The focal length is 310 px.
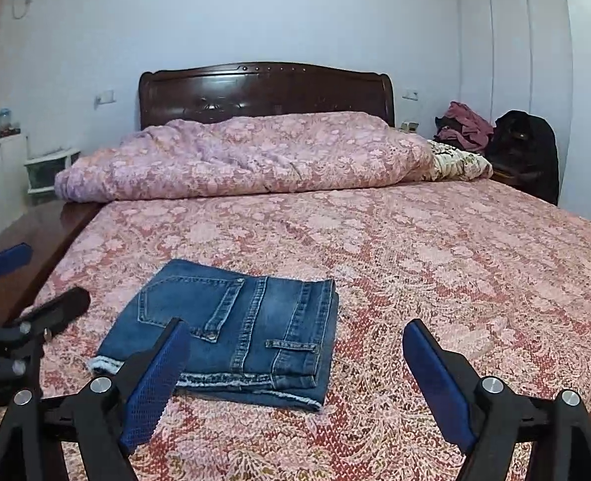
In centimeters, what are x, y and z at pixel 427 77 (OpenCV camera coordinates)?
(111.8, -138.0, 215.6)

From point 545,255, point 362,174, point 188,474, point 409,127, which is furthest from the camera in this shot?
point 409,127

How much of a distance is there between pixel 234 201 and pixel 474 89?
8.030 feet

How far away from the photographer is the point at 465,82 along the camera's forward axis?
216.4 cm

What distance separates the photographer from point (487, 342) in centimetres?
33.2

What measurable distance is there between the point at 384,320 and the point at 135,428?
0.373 m

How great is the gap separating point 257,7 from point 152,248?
1.950 meters

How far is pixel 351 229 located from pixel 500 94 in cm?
223.5

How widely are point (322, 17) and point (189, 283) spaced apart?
85.98 inches

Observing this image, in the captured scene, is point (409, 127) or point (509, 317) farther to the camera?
point (409, 127)

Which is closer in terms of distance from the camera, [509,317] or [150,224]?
[509,317]

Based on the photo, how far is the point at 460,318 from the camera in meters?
0.385

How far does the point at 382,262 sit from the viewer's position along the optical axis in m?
0.547

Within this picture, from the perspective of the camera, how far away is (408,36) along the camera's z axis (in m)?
1.967

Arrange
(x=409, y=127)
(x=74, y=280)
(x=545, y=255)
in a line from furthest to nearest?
(x=409, y=127)
(x=545, y=255)
(x=74, y=280)

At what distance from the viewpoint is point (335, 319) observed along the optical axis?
379 millimetres

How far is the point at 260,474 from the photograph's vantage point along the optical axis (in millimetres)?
194

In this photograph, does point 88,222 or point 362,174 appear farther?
point 362,174

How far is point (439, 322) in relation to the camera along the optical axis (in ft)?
1.249

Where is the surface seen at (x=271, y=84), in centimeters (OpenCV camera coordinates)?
(-15.9, -102.6, 182.7)

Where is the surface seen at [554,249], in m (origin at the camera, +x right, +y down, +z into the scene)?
(0.671, 0.023, 0.585)

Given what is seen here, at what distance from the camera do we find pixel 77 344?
1.036 feet

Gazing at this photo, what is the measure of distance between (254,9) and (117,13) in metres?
0.999
